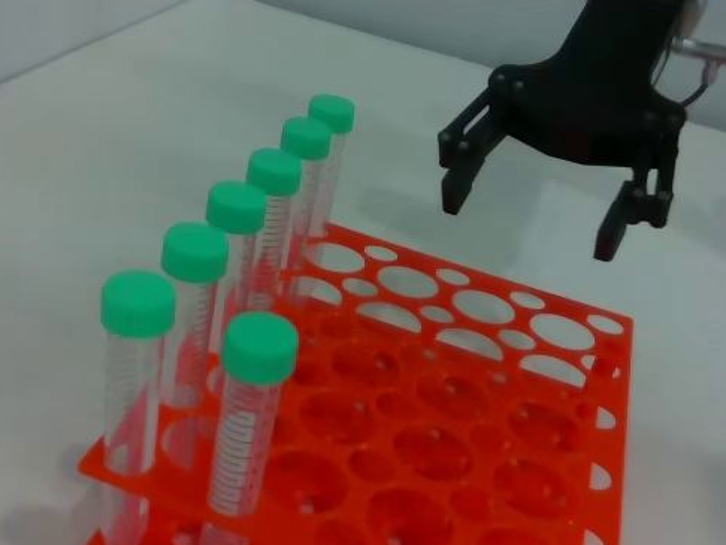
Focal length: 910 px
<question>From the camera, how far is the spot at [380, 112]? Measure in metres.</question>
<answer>0.726 metres</answer>
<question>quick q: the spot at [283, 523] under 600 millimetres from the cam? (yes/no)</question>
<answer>yes</answer>
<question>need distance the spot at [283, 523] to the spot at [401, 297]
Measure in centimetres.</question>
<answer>15.4 centimetres</answer>
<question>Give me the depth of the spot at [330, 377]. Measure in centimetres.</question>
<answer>33.4 centimetres</answer>
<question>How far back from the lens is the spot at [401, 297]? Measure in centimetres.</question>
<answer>39.9 centimetres</answer>
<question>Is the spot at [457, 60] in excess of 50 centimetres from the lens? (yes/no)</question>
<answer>yes</answer>
